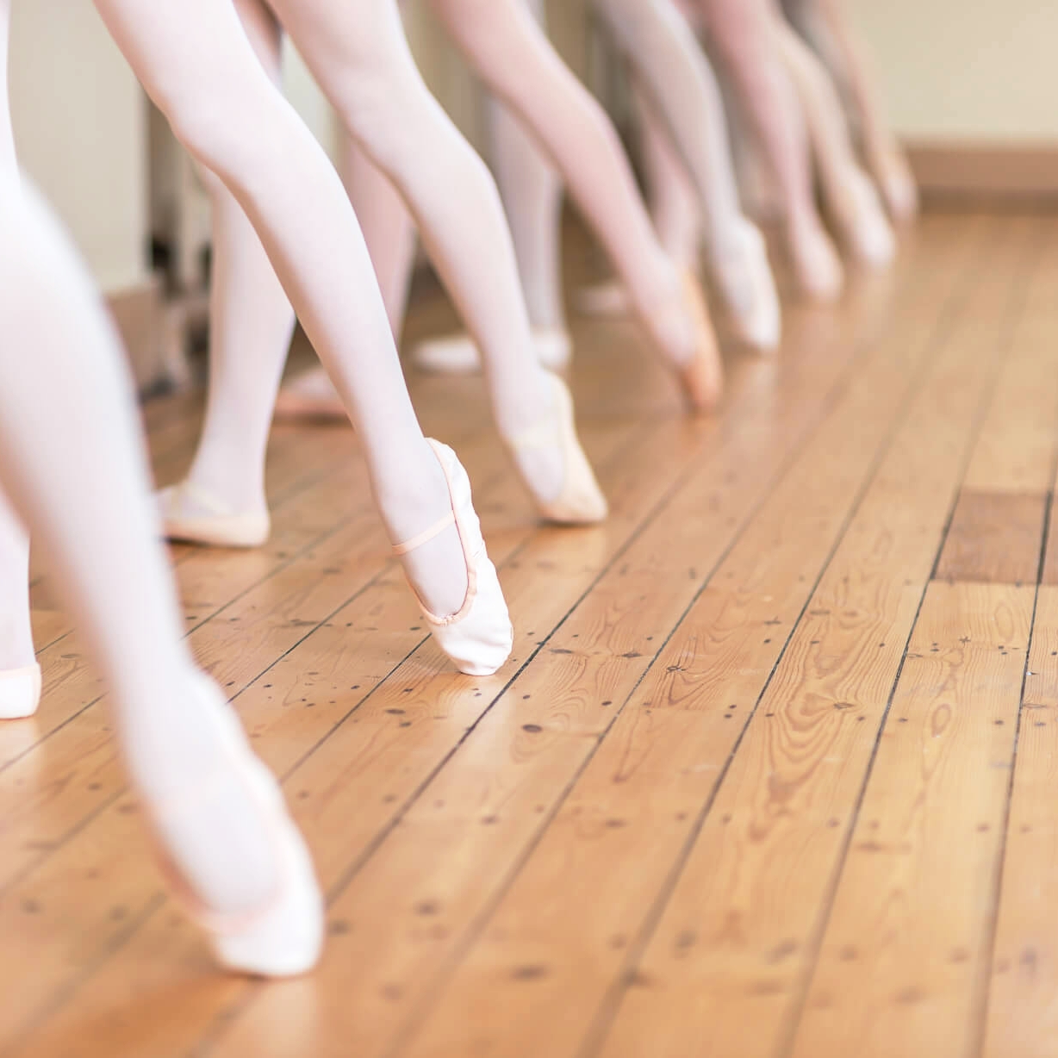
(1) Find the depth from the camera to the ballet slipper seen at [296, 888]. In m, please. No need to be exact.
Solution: about 1.8 metres
